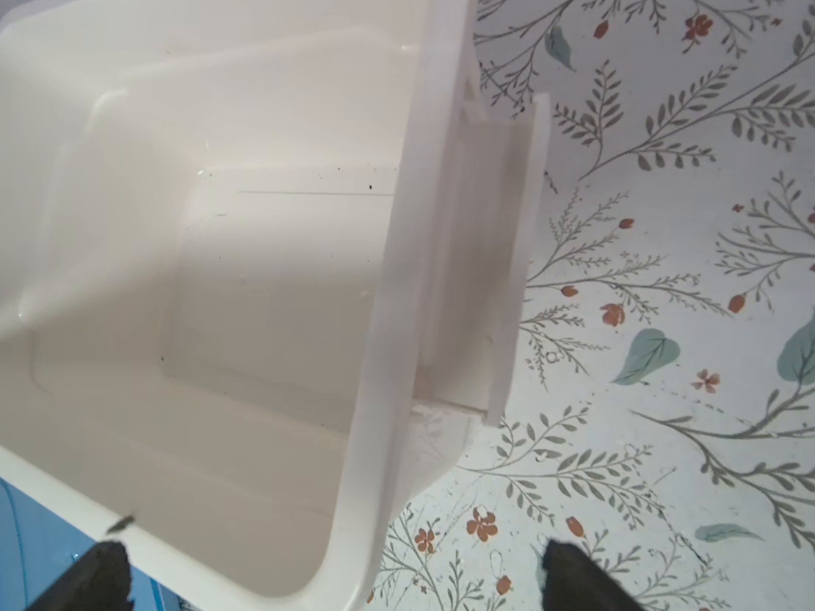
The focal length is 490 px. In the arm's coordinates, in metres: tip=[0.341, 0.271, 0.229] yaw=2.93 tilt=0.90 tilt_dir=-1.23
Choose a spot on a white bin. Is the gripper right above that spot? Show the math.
White bin: at (221, 305)
Going straight down, the gripper lands at: (545, 481)
Offset right in the picture ≈ -0.237 m
Offset up in the picture ≈ 0.119 m
Picture right, in the arm's axes = (cos(yaw), sin(yaw)) = (cos(2.93), sin(2.93)) = (-0.978, 0.210)
Picture up, in the arm's axes = (-sin(yaw), cos(yaw)) = (-0.210, -0.978)
Move = offset right · picture right + offset up · picture up = -0.237 · (-0.978, 0.210) + 0.119 · (-0.210, -0.978) = (0.207, -0.166) m
Goal = tip + move = (0.341, 0.271) + (0.207, -0.166) = (0.548, 0.105) m
Length of the move = √(0.207² + (-0.166)²) = 0.265 m
Lined up (within 0.02 m)? 0.265 ≥ 0.02, so no
